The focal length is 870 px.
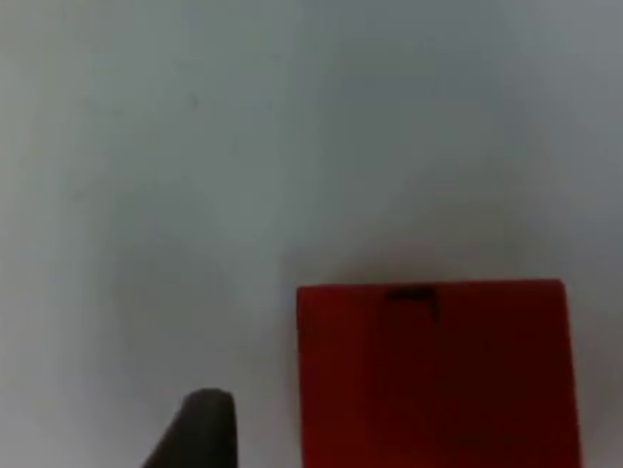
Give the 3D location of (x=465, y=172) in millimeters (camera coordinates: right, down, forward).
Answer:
(38, -15, 219)

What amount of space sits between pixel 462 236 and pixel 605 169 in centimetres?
3.8

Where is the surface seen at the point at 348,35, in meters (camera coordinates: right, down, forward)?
(0.010, -0.051, 0.226)

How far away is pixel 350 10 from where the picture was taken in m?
0.227

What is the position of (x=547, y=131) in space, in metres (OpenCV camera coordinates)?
(0.058, -0.025, 0.219)

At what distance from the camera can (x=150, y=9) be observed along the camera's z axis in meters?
0.230

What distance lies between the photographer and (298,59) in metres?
0.226

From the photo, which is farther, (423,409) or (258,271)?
(258,271)

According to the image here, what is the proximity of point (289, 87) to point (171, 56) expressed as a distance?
3.2cm

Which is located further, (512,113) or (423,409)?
(512,113)

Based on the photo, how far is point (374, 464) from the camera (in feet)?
0.528

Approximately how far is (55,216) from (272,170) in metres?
0.057

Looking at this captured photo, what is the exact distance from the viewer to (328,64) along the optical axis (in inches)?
8.87

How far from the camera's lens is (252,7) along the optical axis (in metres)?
0.229

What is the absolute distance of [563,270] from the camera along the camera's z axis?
21.4 centimetres

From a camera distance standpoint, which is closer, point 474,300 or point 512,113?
point 474,300

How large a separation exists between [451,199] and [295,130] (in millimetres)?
43

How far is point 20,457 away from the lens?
212 millimetres

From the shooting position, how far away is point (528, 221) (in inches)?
8.50

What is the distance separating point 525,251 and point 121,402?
105 mm

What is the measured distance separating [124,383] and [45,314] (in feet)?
0.088
